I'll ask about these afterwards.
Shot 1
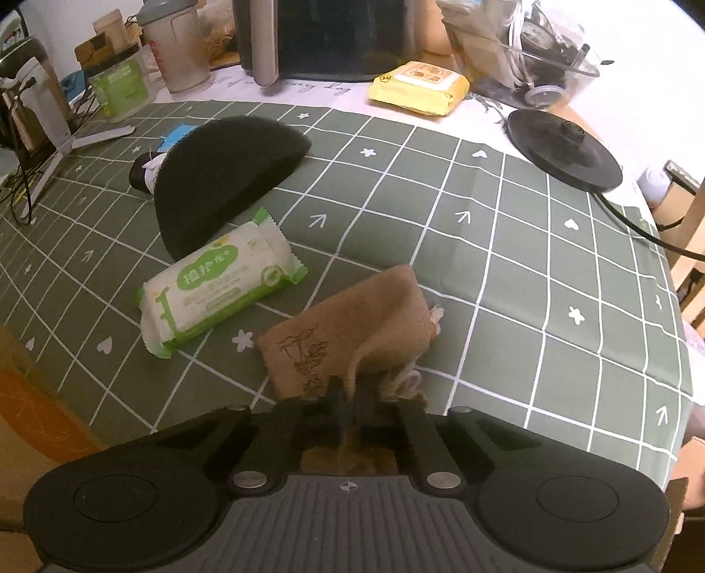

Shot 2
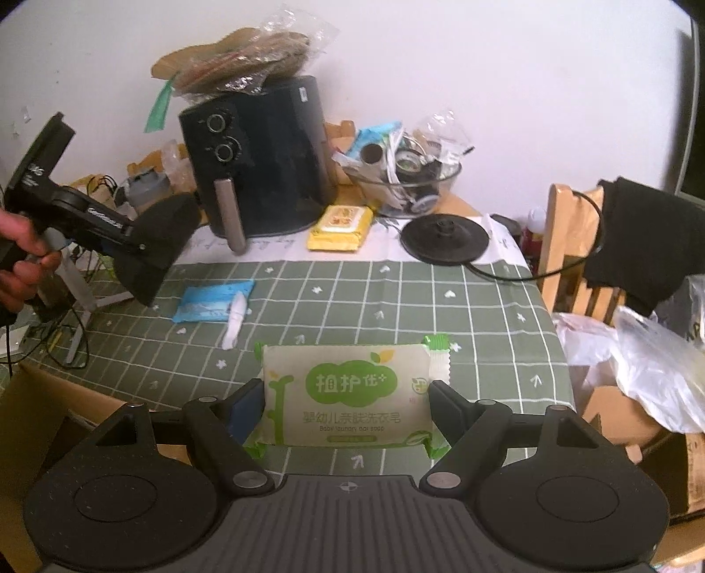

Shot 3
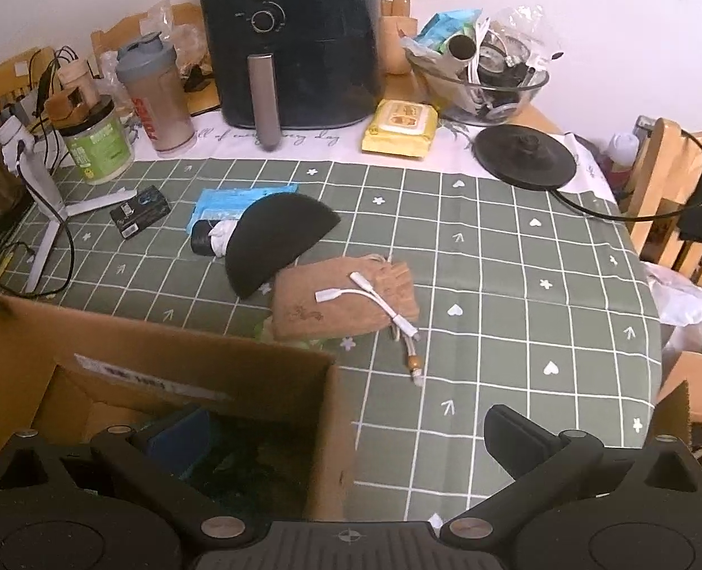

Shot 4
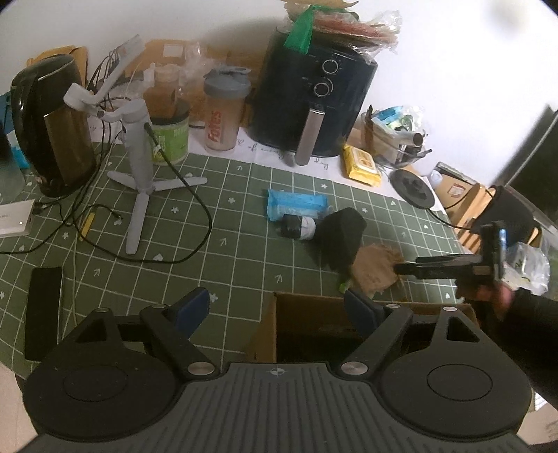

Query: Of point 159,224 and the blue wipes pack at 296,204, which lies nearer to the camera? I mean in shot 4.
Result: point 159,224
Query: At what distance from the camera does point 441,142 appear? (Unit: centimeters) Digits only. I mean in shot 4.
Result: 89.4
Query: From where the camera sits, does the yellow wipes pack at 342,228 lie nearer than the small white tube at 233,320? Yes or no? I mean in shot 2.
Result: No
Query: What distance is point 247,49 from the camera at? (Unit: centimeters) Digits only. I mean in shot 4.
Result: 70.6
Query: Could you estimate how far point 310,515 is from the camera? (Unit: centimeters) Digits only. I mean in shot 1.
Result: 4.8
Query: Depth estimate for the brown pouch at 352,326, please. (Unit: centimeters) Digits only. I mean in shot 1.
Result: 15.9
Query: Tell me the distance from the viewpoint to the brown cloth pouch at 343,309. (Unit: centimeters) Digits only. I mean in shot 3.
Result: 37.5
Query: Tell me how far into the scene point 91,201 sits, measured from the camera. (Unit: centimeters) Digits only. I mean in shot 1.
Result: 27.1
